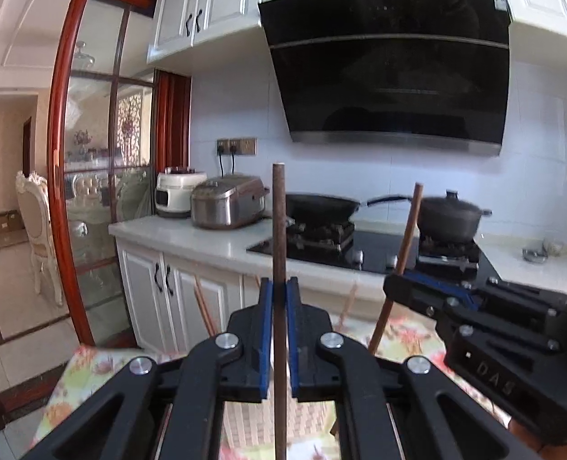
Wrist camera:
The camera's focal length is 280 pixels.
Please determine how far apart the wok at <319, 204> and the white counter at <191, 237> are. Report lengths in mm. Answer in a sentence.

Measured in 3D, the distance from the wok at <319, 204> to the white counter at <191, 237> is 508 millimeters.

checking depth order, the white utensil basket at <254, 421> or point <400, 202> nearer the camera? Answer in a sentence.

Of the white utensil basket at <254, 421> and point <400, 202>, the shallower in depth is the white utensil basket at <254, 421>.

Identify the one closer to the camera: the dark brown chopstick at <279, 214> or the wok at <319, 204>. Answer in a sentence.

Looking at the dark brown chopstick at <279, 214> and the wok at <319, 204>, what sits nearer the lens is the dark brown chopstick.

How far into the scene is the white counter at <191, 237>, counting from the camera (mm)? Answer in a sentence.

The range from the camera to the white counter at <191, 237> is 1033 millimeters.

